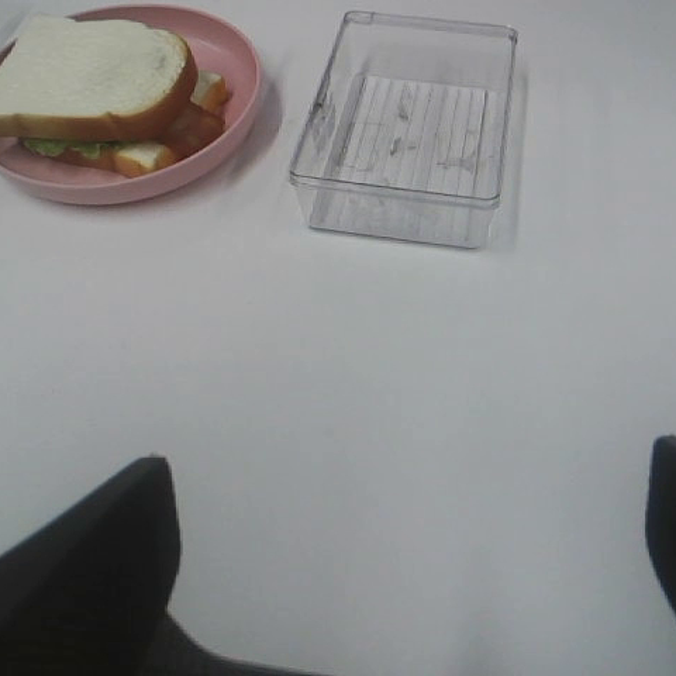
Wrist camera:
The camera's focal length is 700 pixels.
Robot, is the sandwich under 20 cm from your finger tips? Nope.
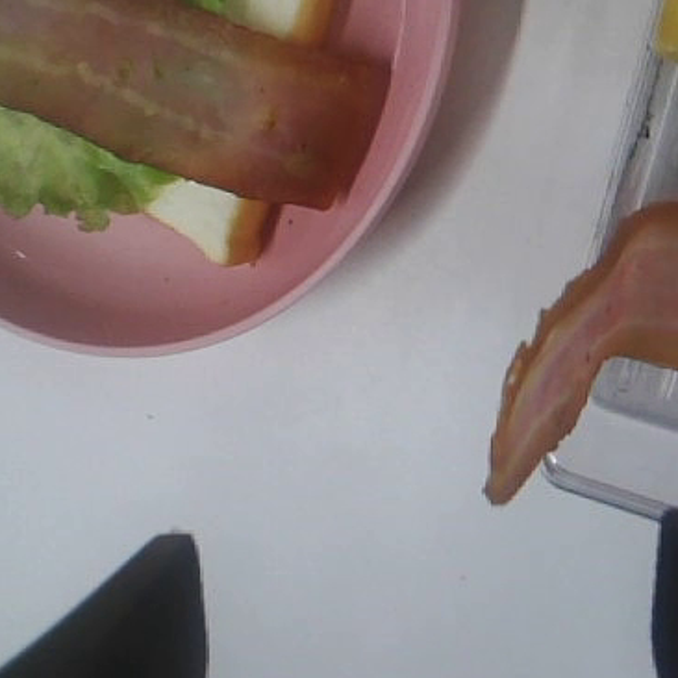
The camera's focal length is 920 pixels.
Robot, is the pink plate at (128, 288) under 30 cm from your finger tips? Yep.
